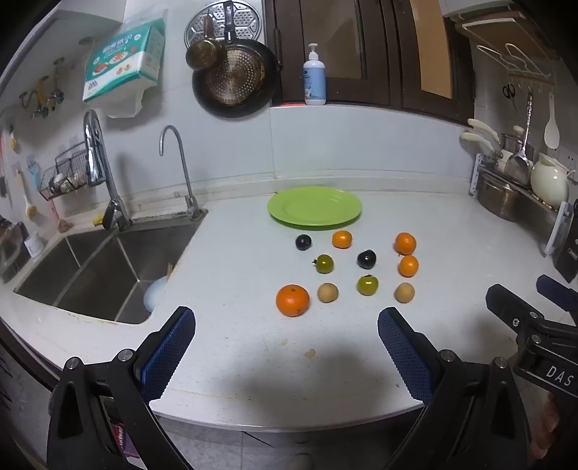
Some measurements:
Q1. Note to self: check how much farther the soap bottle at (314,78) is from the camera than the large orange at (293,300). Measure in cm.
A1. 20.1 centimetres

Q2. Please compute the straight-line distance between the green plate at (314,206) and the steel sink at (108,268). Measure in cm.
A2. 63.0 centimetres

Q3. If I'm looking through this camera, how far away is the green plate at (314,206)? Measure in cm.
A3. 52.8 centimetres

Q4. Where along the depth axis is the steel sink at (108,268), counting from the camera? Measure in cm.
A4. 51.4 centimetres

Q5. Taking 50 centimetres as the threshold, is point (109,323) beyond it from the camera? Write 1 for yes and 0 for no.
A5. 0

